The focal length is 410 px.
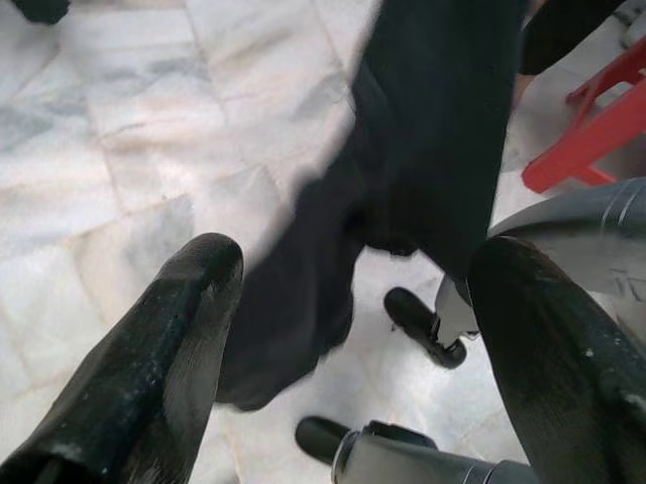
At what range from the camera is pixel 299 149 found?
895mm

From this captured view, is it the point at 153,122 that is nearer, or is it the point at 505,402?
the point at 505,402

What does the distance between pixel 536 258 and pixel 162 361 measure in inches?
2.87

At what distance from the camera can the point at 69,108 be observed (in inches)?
34.02

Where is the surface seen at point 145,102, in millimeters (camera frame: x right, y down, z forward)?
(-393, -319, 888)

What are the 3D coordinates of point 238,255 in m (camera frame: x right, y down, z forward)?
(-0.021, 0.002, 0.100)

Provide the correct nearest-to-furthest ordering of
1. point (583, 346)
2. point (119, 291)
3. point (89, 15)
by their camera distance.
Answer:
point (583, 346), point (119, 291), point (89, 15)

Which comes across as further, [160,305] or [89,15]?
[89,15]

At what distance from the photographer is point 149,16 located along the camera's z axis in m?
0.954

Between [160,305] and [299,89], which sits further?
[299,89]

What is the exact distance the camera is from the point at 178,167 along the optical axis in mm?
852

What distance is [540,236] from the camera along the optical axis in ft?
1.182

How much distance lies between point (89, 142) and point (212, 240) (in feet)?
2.986

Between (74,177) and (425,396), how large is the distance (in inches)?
32.02

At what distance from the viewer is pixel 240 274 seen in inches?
4.00

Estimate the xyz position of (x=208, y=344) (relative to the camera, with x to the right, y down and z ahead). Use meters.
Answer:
(-0.021, 0.018, 0.073)

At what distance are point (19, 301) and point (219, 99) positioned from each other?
56.9 cm

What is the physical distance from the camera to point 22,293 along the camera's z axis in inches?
29.13

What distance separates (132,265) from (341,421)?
0.489m

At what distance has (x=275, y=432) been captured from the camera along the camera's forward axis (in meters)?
0.685

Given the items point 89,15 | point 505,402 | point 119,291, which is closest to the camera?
point 505,402

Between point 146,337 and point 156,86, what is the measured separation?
0.985m

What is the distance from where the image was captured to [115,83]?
0.893 meters
